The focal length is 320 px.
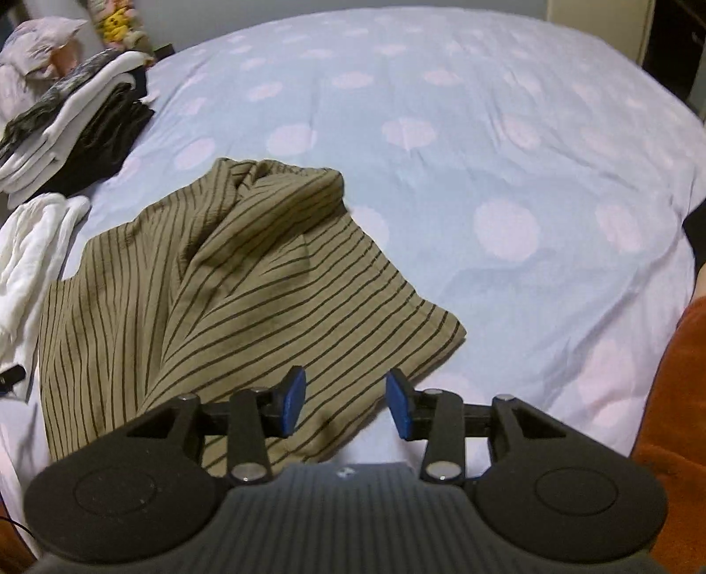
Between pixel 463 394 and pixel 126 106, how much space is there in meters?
0.693

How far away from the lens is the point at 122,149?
439 millimetres

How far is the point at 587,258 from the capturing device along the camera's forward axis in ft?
0.833

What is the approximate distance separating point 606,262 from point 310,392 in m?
0.295

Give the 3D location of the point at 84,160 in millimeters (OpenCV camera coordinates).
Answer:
(-444, -224, 386)

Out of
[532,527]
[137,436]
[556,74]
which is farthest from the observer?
[556,74]

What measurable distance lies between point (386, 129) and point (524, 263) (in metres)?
0.239

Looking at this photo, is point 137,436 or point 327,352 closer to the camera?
point 137,436

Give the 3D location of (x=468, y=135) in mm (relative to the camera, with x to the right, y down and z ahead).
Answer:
(149, -197, 357)

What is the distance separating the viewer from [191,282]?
9.45 inches

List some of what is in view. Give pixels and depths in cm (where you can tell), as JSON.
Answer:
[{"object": "orange sleeve", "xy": [680, 397]}, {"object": "polka-dot bedspread", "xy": [485, 176], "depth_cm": 31.8}]

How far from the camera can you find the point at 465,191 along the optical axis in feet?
1.016

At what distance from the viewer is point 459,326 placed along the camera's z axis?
9.22 inches

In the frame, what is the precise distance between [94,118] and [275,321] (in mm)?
529

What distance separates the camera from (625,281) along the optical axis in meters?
0.235

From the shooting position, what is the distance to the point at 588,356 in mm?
211

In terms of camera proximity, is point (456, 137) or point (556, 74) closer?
point (456, 137)

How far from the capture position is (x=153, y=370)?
0.229m
